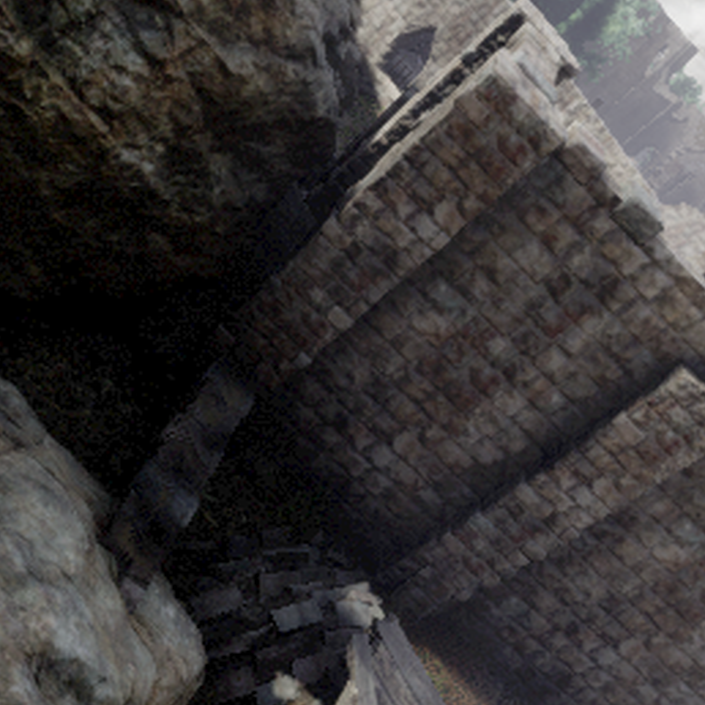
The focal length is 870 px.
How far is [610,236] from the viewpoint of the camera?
1181 centimetres

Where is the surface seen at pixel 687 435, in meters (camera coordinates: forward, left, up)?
(12.65, -5.00, -1.23)

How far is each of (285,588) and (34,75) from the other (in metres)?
7.60

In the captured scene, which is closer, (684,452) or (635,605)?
(684,452)

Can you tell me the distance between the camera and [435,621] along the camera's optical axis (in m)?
15.9

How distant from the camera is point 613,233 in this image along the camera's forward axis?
38.7 feet

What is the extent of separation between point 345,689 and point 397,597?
403 centimetres

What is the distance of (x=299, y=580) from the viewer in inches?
515

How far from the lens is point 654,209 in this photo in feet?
38.5

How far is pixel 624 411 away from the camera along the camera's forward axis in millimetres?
12812

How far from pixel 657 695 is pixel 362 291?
960cm

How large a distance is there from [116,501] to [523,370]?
6106 mm

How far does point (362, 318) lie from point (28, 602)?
21.4 feet

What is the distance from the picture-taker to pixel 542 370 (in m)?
13.1

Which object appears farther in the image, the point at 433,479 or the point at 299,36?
the point at 433,479

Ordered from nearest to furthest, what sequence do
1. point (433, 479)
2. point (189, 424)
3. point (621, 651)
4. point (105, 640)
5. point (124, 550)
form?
point (105, 640) < point (124, 550) < point (189, 424) < point (433, 479) < point (621, 651)

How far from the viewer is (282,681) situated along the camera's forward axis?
11.8m

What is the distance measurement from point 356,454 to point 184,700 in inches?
215

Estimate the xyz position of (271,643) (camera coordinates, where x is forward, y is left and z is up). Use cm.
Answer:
(1216, 104, -397)

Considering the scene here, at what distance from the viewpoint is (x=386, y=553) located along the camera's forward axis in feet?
51.0

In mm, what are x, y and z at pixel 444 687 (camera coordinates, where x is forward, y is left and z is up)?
(14912, -1622, -5679)

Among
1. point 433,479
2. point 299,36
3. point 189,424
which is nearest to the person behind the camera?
point 299,36

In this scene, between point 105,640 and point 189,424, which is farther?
point 189,424
